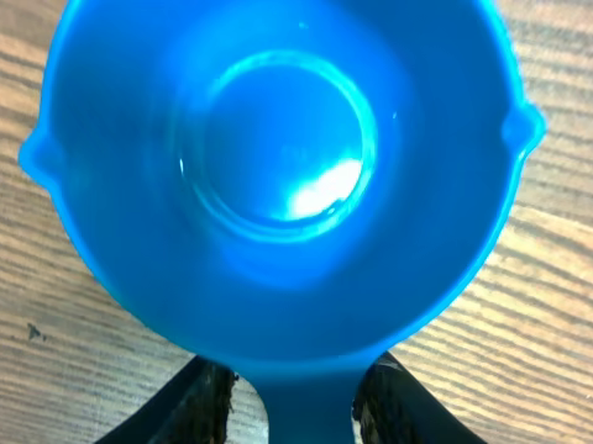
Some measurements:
> Assess if the small bright blue scoop near (274, 160) is at a larger distance from the camera than pixel (533, 329). Answer yes or no.
No
> Assess if pixel (329, 79) is at a larger distance from the camera than pixel (498, 258). Answer yes or no.
No
> Assess if pixel (82, 286) is at a larger distance from the camera than pixel (407, 398). Answer yes or no.
Yes
